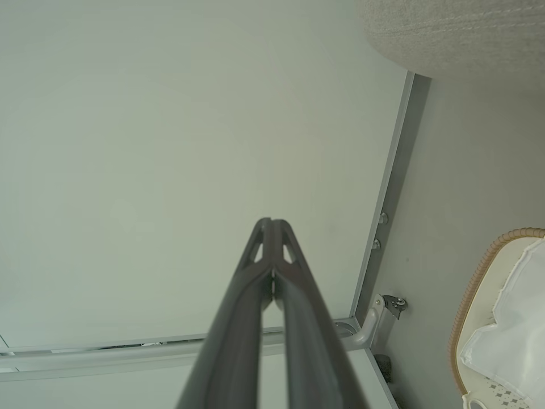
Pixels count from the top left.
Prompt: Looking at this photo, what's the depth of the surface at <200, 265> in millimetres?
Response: 810 mm

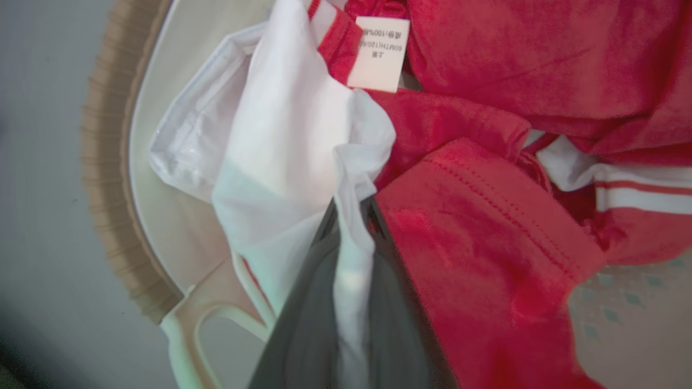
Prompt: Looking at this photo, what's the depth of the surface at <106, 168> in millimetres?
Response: 100 mm

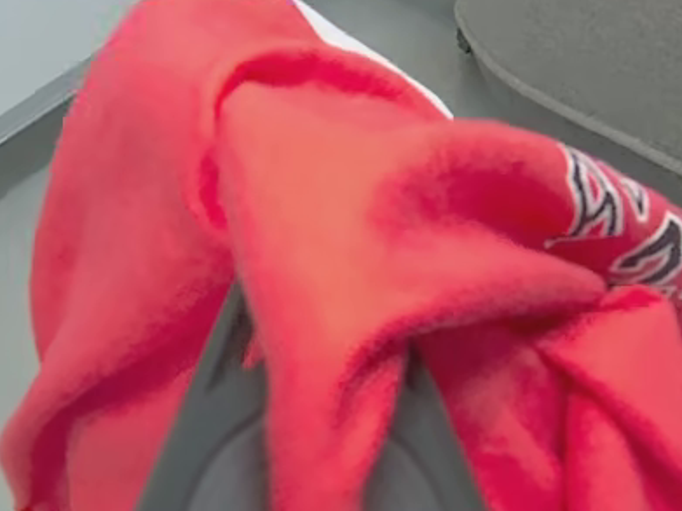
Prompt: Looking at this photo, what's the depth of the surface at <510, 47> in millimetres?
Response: 513 mm

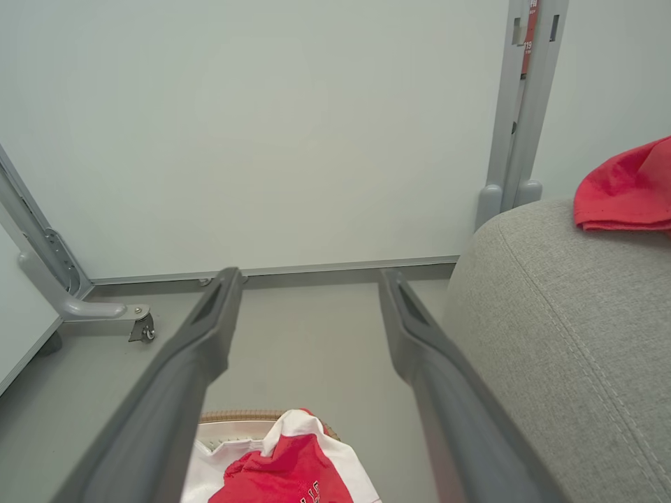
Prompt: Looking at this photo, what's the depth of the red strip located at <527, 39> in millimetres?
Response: 573 mm

